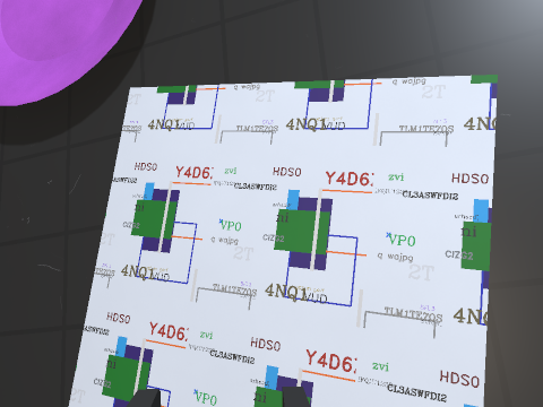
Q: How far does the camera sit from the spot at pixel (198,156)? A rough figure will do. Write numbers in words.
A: ten inches
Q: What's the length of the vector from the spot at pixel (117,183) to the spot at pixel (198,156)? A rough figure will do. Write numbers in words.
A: two inches
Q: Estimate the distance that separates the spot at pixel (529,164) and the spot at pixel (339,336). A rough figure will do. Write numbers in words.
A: five inches
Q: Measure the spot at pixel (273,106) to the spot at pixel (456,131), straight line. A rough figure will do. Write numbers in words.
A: four inches
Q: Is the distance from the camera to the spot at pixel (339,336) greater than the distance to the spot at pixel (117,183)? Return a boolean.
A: false
